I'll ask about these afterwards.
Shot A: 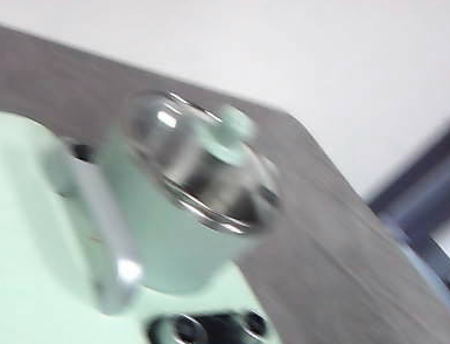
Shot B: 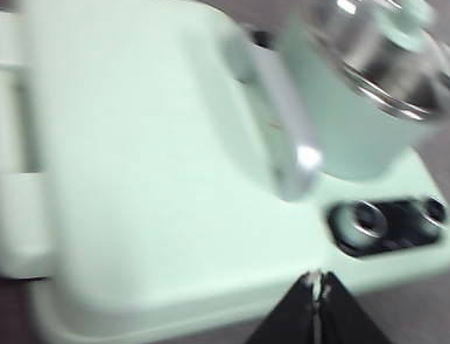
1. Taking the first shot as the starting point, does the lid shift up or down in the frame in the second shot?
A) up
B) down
A)
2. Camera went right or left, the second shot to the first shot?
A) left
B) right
B)
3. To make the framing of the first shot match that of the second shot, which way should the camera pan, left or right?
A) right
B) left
B)
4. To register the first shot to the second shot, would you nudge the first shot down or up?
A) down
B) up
B)
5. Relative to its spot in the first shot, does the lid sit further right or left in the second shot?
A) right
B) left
A)
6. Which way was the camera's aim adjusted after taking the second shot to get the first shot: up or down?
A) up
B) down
A)
